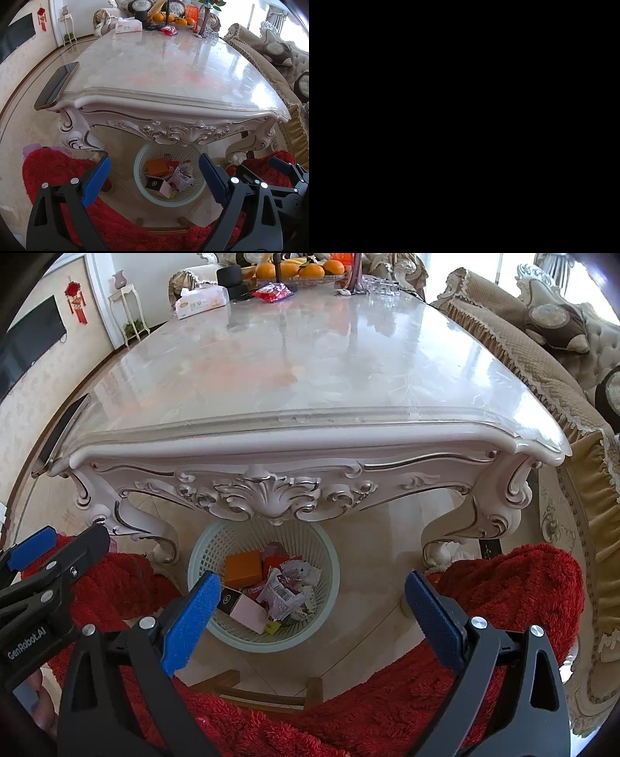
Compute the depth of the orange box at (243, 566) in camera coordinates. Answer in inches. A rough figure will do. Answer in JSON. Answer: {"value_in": 17}
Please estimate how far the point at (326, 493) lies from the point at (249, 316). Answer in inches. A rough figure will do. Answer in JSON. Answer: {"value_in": 14}
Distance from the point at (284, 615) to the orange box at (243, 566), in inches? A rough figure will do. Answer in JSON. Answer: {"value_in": 5}
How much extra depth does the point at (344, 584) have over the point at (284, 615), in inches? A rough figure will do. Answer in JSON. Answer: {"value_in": 9}
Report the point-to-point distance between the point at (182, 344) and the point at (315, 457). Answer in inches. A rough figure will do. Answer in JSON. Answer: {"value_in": 12}
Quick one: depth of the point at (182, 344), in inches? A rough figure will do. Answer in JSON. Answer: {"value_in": 11}
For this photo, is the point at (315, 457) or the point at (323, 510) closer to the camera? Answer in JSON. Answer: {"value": "point at (315, 457)"}
